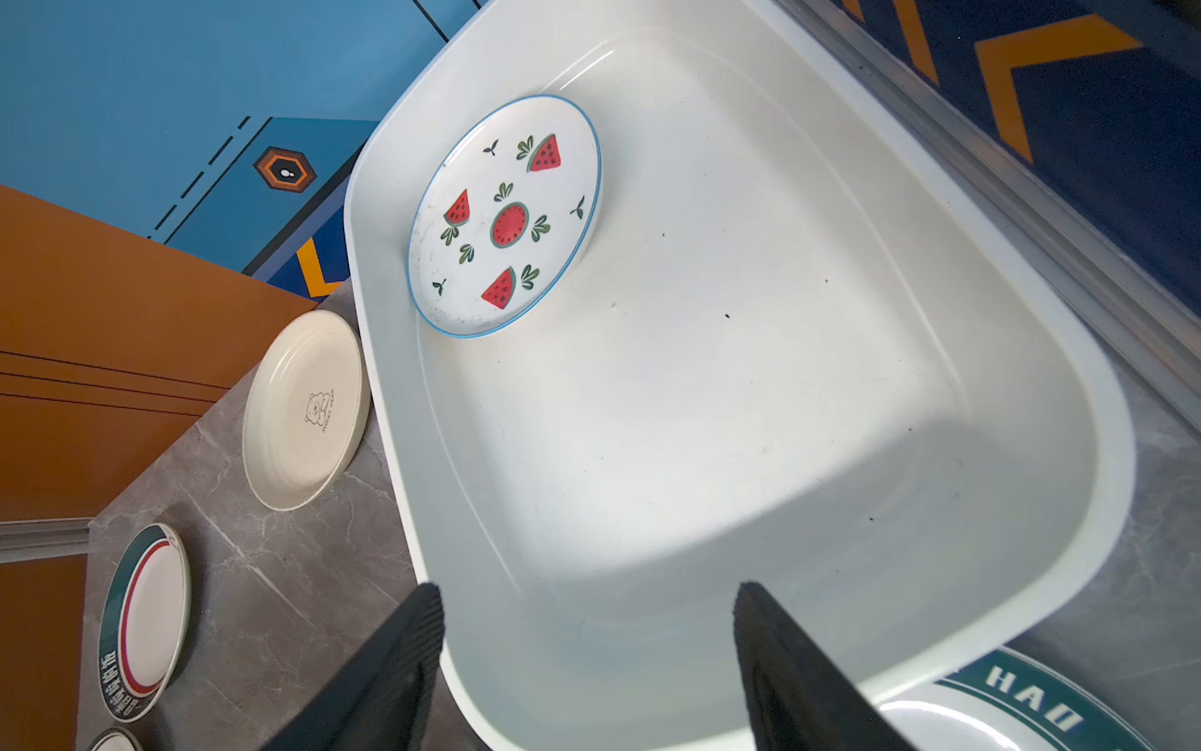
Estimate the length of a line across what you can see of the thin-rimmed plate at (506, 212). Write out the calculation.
True span ≈ 20.5 cm
Opposite edges: (422, 315), (586, 116)
Span in pixels = √((586 - 422)² + (315 - 116)²) = 258 px
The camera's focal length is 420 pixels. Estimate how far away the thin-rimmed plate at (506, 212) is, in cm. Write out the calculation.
Depth = focal length × true span / span in pixels = 420 × 20.5 / 258 = 33.4 cm
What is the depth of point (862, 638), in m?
0.174
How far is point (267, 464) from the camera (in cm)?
47.0
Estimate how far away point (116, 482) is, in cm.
64.8
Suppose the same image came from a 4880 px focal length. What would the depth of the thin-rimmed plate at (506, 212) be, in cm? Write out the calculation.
Depth = focal length × true span / span in pixels = 4880 × 20.5 / 258 = 387.8 cm
